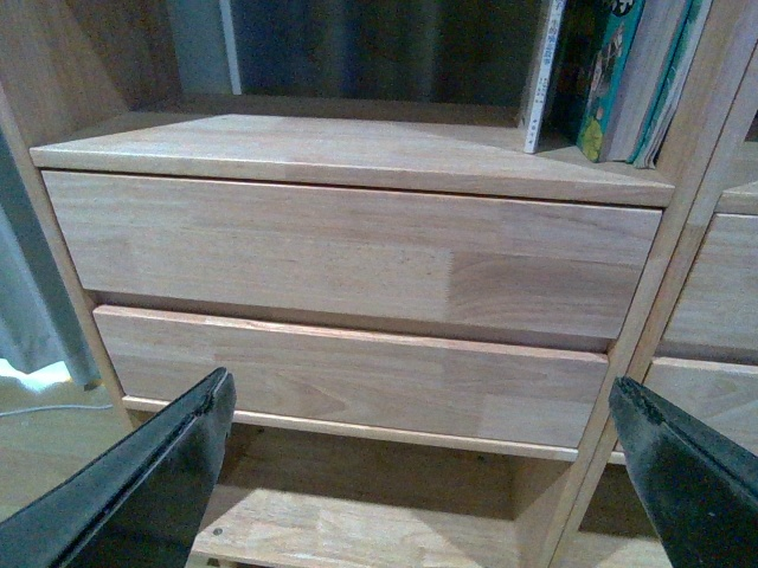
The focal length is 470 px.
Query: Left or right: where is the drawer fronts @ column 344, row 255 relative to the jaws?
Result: Left.
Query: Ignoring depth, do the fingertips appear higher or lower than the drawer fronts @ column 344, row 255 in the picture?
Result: Lower.
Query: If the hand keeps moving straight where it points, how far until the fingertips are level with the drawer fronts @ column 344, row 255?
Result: 31.1 cm.
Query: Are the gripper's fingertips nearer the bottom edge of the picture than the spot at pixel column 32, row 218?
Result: Yes.
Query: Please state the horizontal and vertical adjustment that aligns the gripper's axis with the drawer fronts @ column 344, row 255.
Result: 3.9 cm to the left and 11.8 cm down.
